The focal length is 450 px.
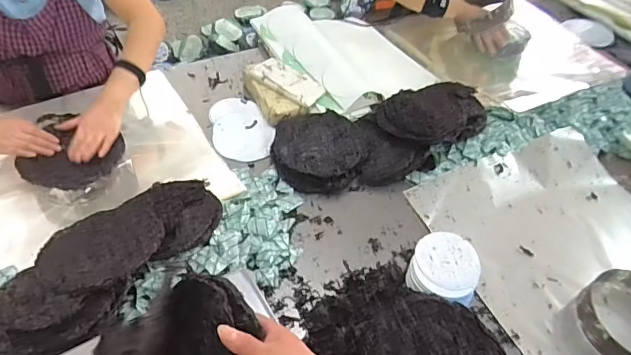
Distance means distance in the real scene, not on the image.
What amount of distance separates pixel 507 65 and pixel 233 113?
2.873 ft

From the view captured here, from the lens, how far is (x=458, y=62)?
1.453 metres

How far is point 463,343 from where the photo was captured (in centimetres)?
66.0

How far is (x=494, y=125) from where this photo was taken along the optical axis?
1148 millimetres

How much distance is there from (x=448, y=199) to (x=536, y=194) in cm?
21.2

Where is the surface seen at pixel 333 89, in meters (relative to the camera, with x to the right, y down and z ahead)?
(0.047, -0.224, 1.153)

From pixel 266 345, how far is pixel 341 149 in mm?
625

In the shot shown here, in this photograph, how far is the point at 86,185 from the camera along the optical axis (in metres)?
0.884

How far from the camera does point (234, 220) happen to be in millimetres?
889

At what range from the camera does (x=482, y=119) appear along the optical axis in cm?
111.2

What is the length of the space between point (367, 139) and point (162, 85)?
560mm

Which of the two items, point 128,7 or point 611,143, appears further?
point 611,143

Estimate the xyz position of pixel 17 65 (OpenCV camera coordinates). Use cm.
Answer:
(-69.8, -26.2, 106.4)

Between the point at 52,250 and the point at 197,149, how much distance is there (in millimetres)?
394

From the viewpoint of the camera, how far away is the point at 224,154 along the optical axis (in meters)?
1.054

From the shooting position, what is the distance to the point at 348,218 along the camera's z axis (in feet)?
3.152

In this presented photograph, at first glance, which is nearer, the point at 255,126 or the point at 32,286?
the point at 32,286

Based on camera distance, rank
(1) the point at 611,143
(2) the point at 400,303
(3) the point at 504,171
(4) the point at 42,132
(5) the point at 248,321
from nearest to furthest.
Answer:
(5) the point at 248,321 < (2) the point at 400,303 < (4) the point at 42,132 < (3) the point at 504,171 < (1) the point at 611,143

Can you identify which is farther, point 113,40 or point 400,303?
point 113,40

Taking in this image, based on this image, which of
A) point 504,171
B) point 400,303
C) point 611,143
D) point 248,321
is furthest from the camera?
point 611,143

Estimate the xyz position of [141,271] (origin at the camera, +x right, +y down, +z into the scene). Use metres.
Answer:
(-0.308, 0.165, 0.803)

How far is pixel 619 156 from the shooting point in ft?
3.767

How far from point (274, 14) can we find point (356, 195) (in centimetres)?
66.0
